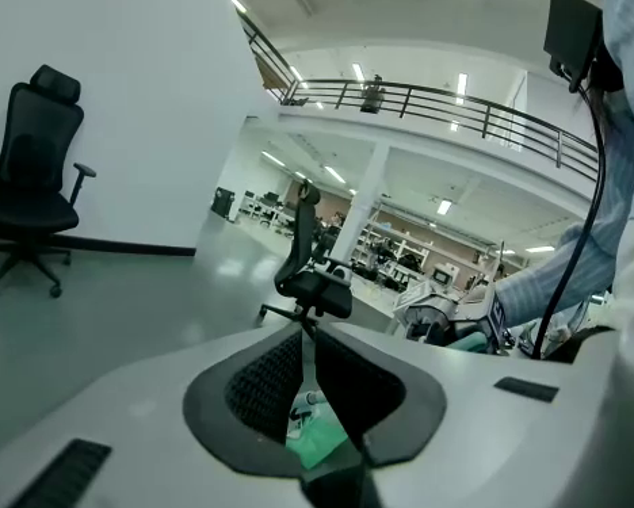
1. which is deeper the spot at x=218, y=203 or the spot at x=140, y=344
The spot at x=218, y=203.
2. What depth would a depth sensor at the camera report for the spot at x=187, y=220 in feet?
6.3 feet.
3. closer to camera: the spot at x=236, y=165 or the spot at x=188, y=206?
The spot at x=188, y=206.
